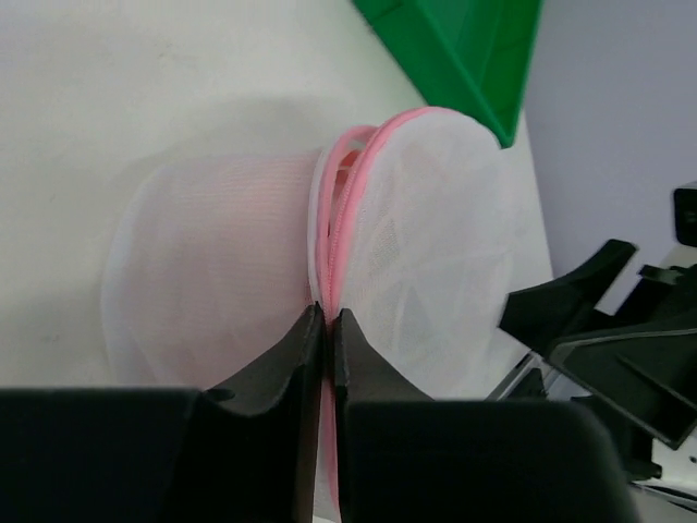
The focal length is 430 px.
Operator: At what distance from the camera does point (648,424) appear (centimetres)? Return JSON.
Robot: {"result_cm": 21.2}
Operator: Compute the depth of point (234,32) in camera coordinates. Report lengths in centimetres. Return JSON.
Robot: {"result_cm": 30.1}
Operator: Estimate how far from the lens point (364,65) is. Report lengths in centimetres. Return JSON.
Robot: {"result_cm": 39.8}
Operator: Estimate the distance from the camera to point (497,366). Report lengths in centimetres. Return JSON.
Robot: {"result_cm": 54.4}
Operator: what is distance of point (383,218) to the camera
Report lengths in centimetres. Return JSON.
Robot: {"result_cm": 18.4}
Operator: how far away is point (84,155) from the camera in this shot
Report lengths in centimetres. Return JSON.
Robot: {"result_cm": 23.0}
